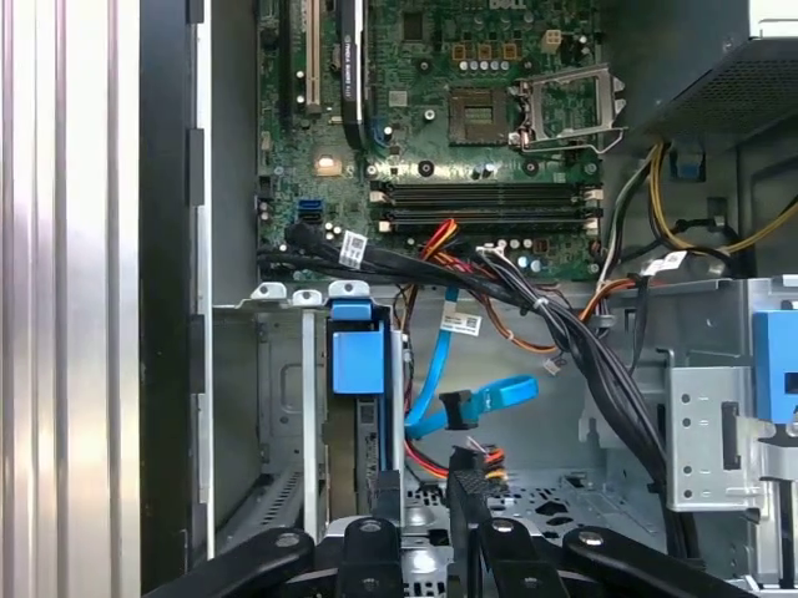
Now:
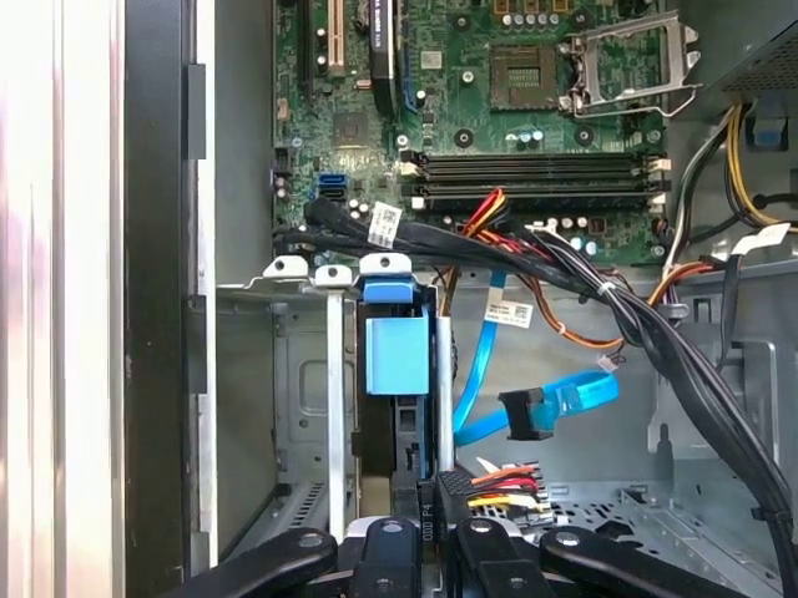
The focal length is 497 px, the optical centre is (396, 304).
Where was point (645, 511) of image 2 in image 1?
[580, 493]
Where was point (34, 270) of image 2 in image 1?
[37, 282]
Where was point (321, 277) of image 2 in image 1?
[297, 299]
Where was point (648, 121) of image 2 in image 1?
[586, 155]
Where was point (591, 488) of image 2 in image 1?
[538, 475]
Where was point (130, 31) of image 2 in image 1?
[143, 103]
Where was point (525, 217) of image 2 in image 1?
[479, 238]
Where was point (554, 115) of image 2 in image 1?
[504, 149]
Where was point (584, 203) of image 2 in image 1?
[529, 227]
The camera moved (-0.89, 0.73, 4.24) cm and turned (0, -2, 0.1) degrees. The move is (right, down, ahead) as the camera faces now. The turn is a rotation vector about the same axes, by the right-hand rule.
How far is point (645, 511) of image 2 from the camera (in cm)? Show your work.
Same point in image 1: (580, 493)
Lens distortion: small
Without the rotation = (580, 493) rotated by (0, 2, -0.1) degrees = (600, 495)
Shift in x = 600 - 645 = -45 px
Pixels from centre = 600 - 396 = 204 px
Depth = (focal length * move right - pixels from centre * move ahead) / shift = (497 * (-0.89) - 204 * 4.24) / (-45) = (-442.33 - 864.96) / (-45) = -1307.29 / (-45) = 29.1 cm
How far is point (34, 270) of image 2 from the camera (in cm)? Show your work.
Same point in image 1: (37, 282)
Lens distortion: small
Without the rotation = (37, 282) rotated by (0, 2, -0.1) degrees = (63, 283)
Shift in x = 63 - 34 = 29 px
Pixels from centre = 63 - 396 = -333 px
Depth = (focal length * move right - pixels from centre * move ahead) / shift = (497 * (-0.89) - (-333) * 4.24) / 29 = (-442.33 - (-1411.92)) / 29 = 969.59 / 29 = 33.4 cm
